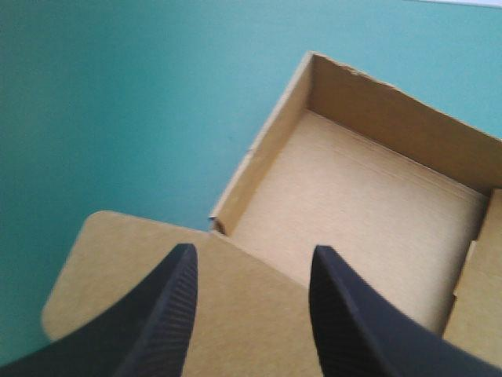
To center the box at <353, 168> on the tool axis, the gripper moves 4 inches right and 3 inches down.
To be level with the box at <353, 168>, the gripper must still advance 12 inches.
